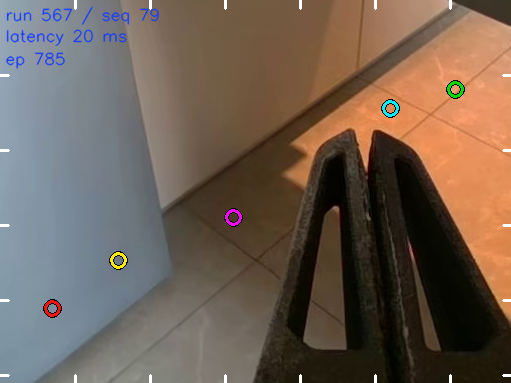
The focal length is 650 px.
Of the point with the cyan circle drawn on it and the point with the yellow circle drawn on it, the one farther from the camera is the point with the cyan circle drawn on it.
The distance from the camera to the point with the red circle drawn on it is 3.3 ft.
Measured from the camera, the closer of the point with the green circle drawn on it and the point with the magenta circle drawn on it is the point with the magenta circle drawn on it.
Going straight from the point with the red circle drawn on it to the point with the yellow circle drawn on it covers 0.4 ft.
